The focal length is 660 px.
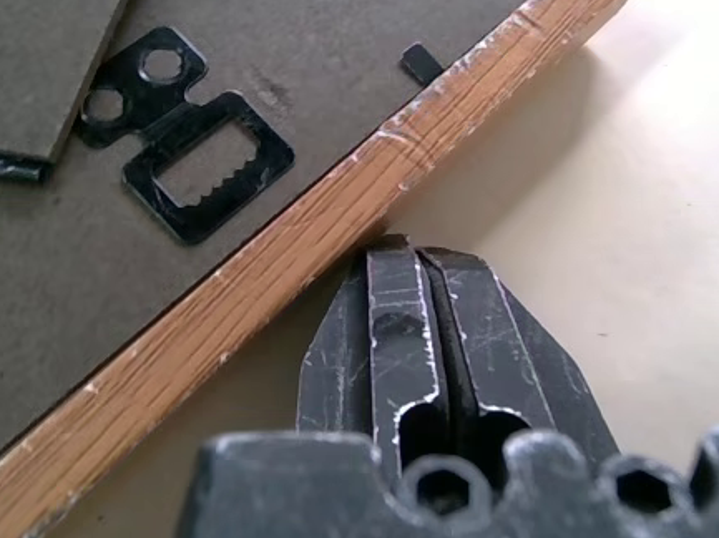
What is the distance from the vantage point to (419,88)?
0.104 metres

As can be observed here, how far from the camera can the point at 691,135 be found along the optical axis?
0.411ft

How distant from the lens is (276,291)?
0.091 metres

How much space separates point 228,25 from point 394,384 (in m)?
0.068

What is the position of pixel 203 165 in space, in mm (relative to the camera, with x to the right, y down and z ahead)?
(-23, -15, 97)

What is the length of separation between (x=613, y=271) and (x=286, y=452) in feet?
0.271

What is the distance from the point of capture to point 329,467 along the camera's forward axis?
2.02 inches

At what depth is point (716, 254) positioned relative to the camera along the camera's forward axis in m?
0.117

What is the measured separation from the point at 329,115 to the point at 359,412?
52 mm

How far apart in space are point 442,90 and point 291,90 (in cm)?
2.3

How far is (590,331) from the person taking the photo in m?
0.112

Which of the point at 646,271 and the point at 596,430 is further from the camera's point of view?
the point at 646,271

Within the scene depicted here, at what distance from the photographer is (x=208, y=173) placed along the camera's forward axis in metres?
0.097

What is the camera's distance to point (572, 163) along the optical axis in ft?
0.405

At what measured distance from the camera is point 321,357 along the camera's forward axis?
73 mm

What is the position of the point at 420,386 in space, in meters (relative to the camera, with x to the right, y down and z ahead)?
(0.006, 0.012, 0.065)

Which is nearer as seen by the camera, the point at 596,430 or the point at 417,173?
the point at 596,430

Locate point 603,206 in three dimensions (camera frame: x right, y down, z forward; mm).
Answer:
(45, -12, 120)

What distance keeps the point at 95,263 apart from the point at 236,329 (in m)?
0.022

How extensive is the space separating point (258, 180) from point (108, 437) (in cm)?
4.1

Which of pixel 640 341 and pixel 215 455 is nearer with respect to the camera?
pixel 215 455

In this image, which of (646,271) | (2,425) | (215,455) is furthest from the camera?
(646,271)

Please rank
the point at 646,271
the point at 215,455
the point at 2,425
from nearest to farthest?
the point at 215,455
the point at 2,425
the point at 646,271
